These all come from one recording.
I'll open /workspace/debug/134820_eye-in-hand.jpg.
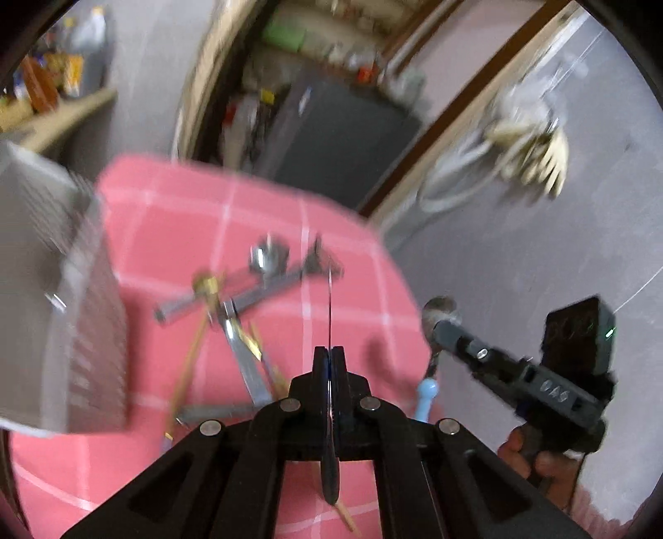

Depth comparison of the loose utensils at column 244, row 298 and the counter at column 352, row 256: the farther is the counter.
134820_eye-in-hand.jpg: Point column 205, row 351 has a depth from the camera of 20.1 cm.
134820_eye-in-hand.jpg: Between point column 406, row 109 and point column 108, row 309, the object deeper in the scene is point column 406, row 109.
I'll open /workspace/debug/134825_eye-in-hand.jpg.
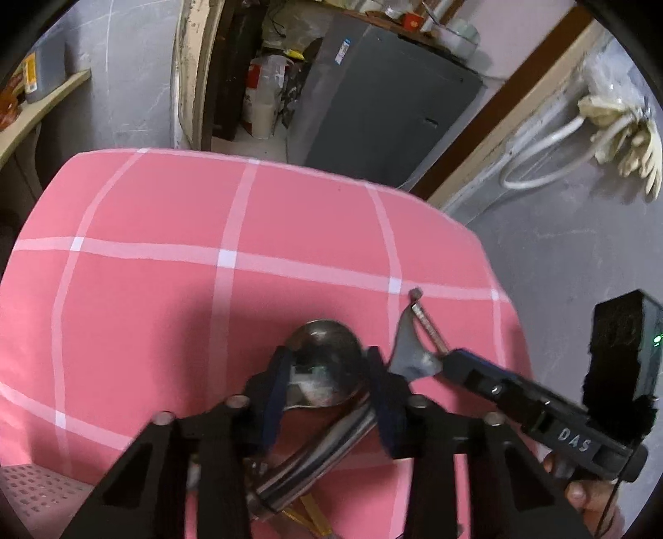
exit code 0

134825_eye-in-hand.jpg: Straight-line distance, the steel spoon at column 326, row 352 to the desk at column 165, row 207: 12.5 cm.
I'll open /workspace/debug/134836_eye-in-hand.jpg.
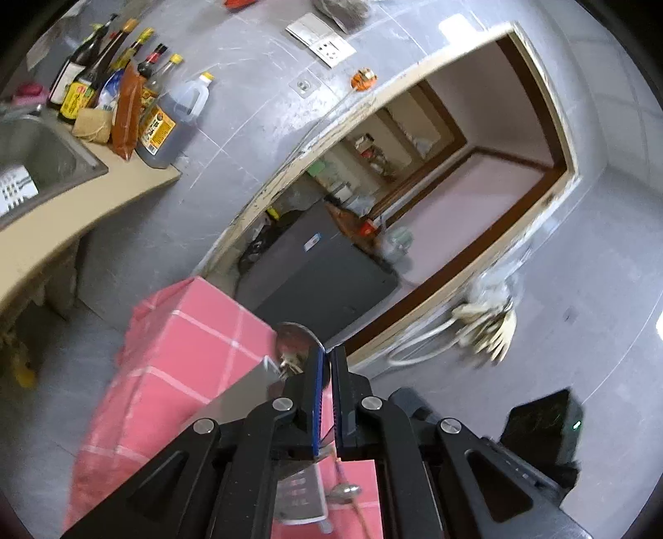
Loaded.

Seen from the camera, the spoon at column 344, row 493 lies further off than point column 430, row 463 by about 23.3 cm.
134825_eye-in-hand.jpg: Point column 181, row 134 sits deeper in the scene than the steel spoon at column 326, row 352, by 28.7 cm.
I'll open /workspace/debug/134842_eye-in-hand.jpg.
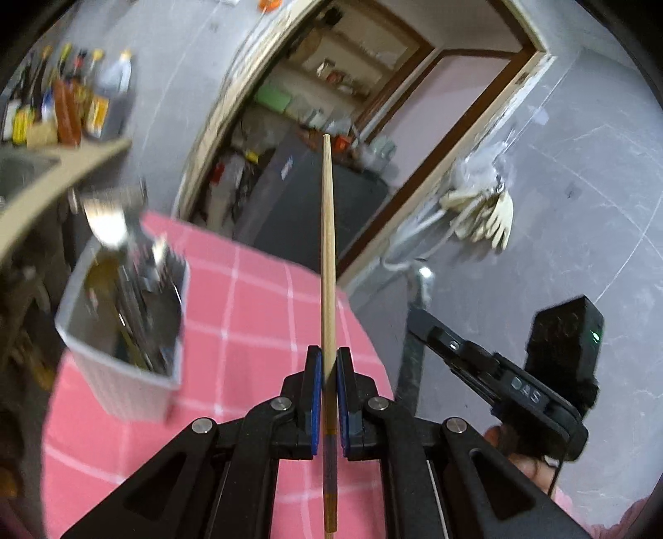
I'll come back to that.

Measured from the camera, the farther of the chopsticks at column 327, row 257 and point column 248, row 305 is point column 248, row 305.
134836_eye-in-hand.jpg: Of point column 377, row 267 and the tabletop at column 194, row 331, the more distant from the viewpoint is point column 377, row 267.
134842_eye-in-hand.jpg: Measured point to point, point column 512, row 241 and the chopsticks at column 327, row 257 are 75.2 cm apart.
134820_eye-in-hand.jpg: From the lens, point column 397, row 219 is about 85.7 cm away.
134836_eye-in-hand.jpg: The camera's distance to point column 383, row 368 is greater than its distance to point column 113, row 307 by 32.6 cm.
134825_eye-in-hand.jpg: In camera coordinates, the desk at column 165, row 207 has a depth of 12.7 cm.
